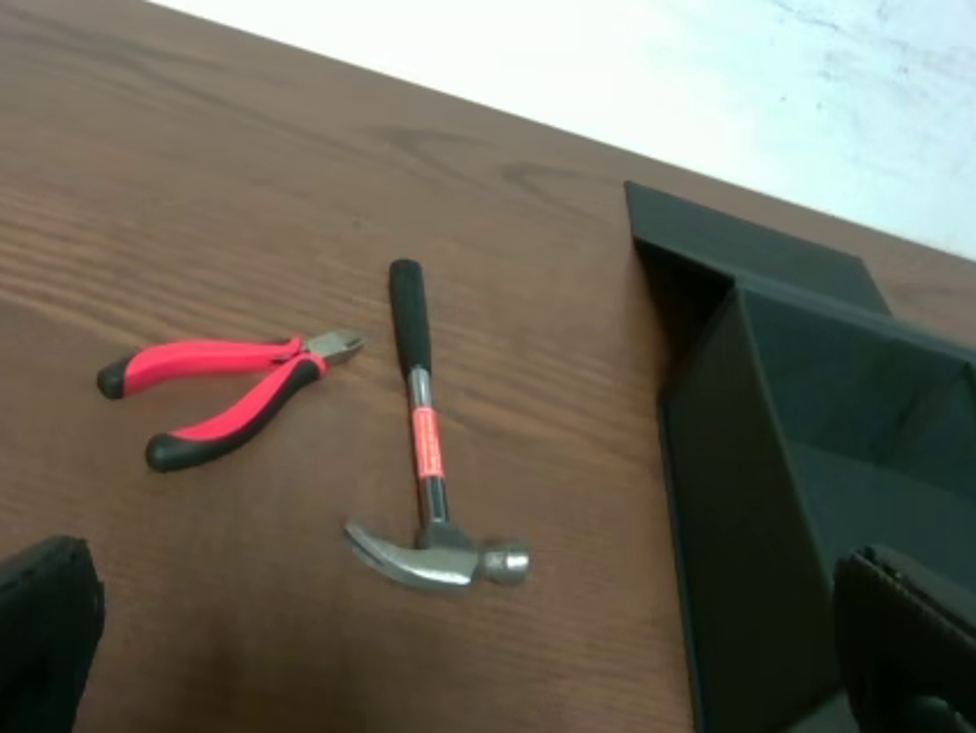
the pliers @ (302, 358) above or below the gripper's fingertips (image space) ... above
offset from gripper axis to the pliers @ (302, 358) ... left 7.0cm; down 8.3cm
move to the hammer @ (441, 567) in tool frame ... left 0.9cm; down 12.3cm; forward 12.8cm
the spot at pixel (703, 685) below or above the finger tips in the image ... below
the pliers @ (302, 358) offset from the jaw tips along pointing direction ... 20.7cm
